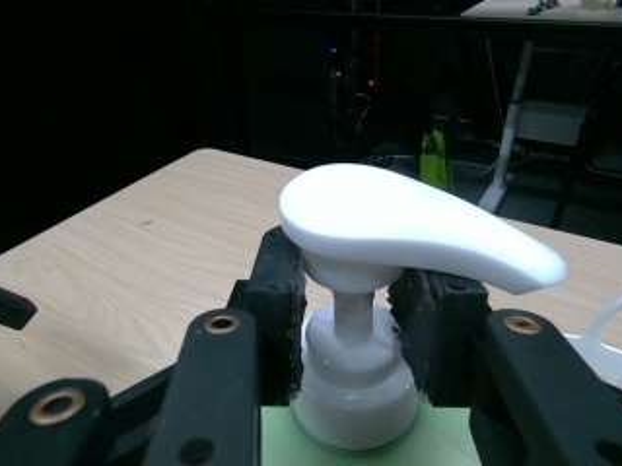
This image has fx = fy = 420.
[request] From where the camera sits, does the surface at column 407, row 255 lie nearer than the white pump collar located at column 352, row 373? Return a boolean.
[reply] true
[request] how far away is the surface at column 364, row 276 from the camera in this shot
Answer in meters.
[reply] 0.092
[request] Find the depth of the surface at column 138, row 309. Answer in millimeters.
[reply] 424
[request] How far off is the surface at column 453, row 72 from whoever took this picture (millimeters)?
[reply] 1994
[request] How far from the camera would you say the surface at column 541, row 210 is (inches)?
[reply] 64.5
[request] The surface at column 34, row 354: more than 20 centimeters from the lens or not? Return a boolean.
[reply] true
